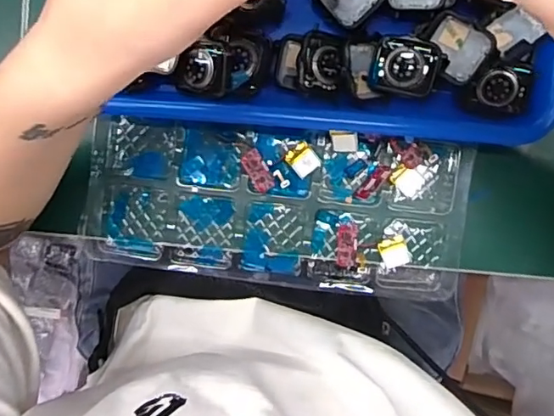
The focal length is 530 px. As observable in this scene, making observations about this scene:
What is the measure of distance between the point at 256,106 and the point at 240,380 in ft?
0.560

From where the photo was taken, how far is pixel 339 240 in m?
0.376

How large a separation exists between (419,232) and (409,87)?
0.104 meters

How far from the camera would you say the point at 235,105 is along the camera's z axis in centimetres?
33.7

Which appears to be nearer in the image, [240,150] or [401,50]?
[401,50]

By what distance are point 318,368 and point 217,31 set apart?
0.224 meters

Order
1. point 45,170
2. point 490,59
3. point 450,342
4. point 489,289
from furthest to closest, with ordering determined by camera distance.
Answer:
1. point 489,289
2. point 450,342
3. point 490,59
4. point 45,170

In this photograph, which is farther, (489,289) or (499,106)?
(489,289)

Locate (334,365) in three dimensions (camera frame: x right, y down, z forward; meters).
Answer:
(0.037, 0.100, 0.334)

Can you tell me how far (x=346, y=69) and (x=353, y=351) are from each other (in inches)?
7.16

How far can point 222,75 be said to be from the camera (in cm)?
32.6

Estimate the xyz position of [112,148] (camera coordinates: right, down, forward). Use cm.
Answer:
(-11.5, -4.2, 36.9)

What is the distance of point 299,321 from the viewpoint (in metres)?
0.394

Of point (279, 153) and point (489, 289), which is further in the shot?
point (489, 289)

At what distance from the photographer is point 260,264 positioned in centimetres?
37.9

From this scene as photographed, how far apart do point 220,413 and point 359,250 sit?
154 millimetres

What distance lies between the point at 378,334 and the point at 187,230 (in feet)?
0.729

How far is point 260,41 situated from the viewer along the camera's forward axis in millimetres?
337

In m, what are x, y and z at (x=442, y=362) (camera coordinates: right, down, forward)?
(0.179, 0.167, 0.570)

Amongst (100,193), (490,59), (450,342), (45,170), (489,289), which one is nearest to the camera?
(45,170)

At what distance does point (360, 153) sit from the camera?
37.3 centimetres

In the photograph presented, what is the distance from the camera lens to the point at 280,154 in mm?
372

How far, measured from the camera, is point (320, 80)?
336 millimetres
